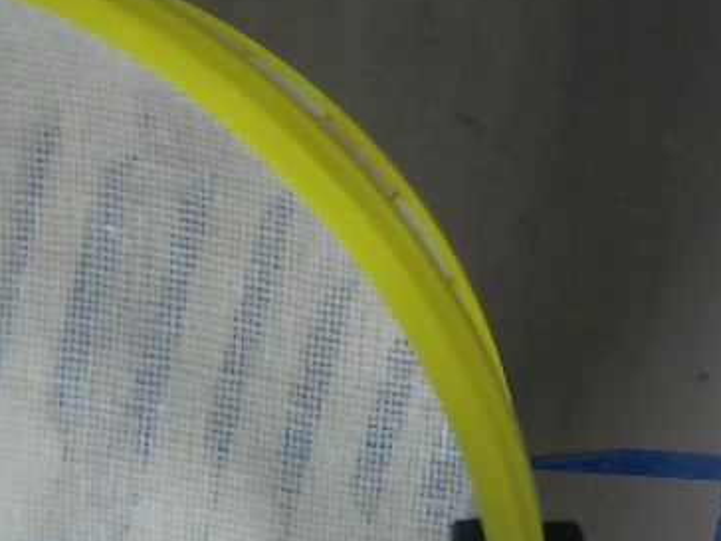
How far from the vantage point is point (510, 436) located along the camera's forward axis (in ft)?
0.404

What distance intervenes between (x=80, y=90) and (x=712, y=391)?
9.30 inches

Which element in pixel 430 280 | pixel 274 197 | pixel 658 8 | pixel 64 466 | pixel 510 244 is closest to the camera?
pixel 430 280

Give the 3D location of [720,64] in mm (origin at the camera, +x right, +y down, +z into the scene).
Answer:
(113, -65, 276)

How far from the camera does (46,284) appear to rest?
168 millimetres

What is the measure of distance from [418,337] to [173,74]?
4.5 centimetres

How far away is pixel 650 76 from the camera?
0.913ft

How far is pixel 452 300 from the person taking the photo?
0.117 metres

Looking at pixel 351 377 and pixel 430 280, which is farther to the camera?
pixel 351 377

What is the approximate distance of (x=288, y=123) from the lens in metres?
0.116

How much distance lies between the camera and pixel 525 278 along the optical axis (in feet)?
0.977

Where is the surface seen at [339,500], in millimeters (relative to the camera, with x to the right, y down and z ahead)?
(-3, 41, 165)

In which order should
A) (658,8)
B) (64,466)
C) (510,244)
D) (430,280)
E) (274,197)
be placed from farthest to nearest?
1. (510,244)
2. (658,8)
3. (64,466)
4. (274,197)
5. (430,280)

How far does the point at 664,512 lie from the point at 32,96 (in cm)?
25.6

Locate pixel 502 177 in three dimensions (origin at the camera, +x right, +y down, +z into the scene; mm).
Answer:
(45, -30, 289)

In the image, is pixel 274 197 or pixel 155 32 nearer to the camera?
pixel 155 32

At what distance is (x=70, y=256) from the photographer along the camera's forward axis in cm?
16.5

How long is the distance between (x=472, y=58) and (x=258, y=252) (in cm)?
14.6

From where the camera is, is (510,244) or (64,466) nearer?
(64,466)

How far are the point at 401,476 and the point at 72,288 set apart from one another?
0.218 feet

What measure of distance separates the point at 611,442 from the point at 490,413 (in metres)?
0.208

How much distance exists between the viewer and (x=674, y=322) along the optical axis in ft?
0.983

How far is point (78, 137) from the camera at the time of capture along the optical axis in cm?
15.7
